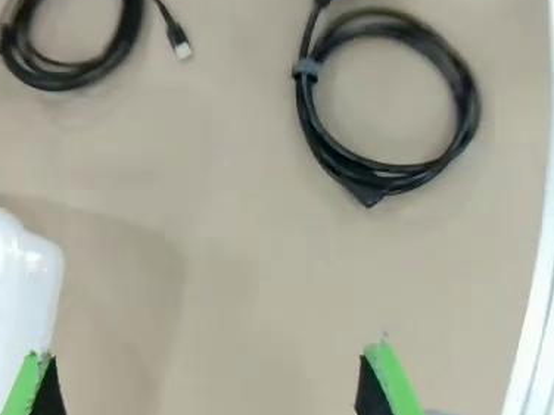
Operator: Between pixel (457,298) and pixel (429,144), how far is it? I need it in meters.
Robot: 0.120m.
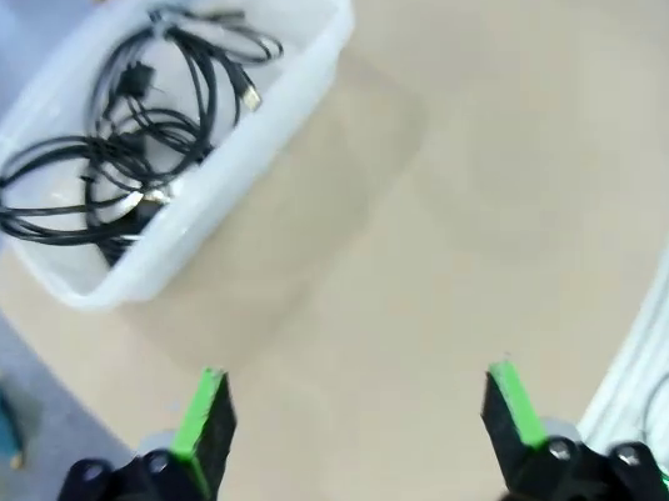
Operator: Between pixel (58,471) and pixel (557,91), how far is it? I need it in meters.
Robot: 1.679m.
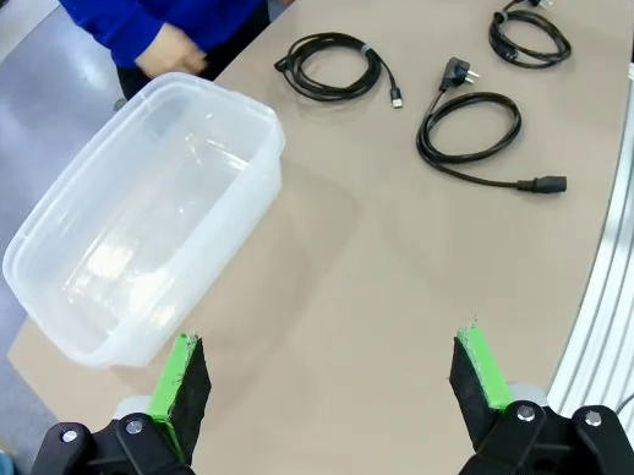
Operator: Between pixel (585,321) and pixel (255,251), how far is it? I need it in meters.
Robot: 0.485m.
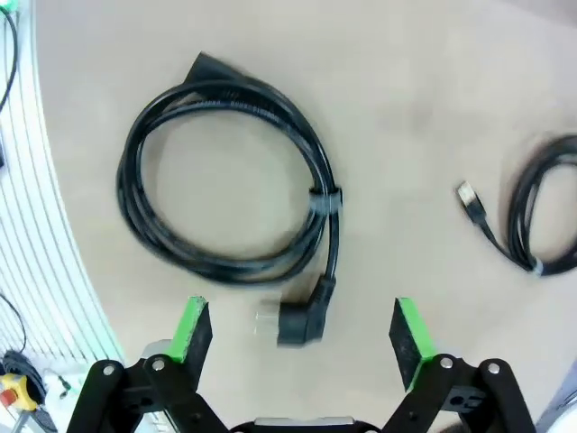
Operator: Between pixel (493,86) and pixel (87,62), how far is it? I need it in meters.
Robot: 0.292m.
